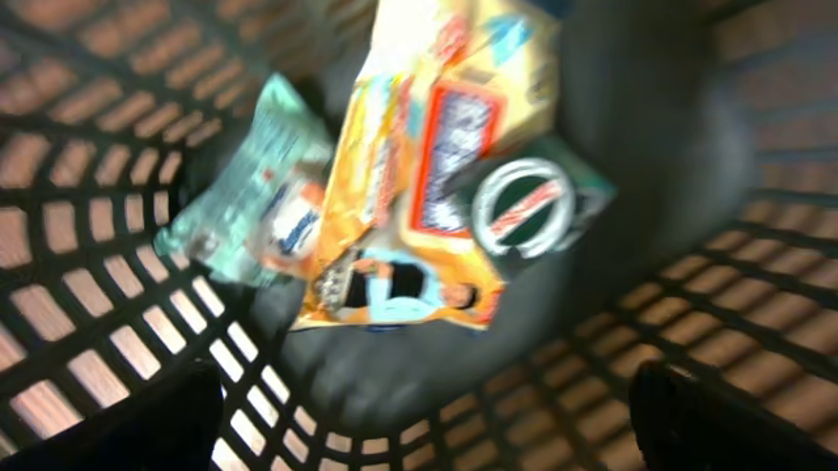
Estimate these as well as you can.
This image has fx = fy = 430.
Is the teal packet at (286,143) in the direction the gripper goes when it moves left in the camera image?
yes
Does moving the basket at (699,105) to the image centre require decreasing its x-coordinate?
yes
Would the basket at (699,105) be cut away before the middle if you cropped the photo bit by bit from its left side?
no
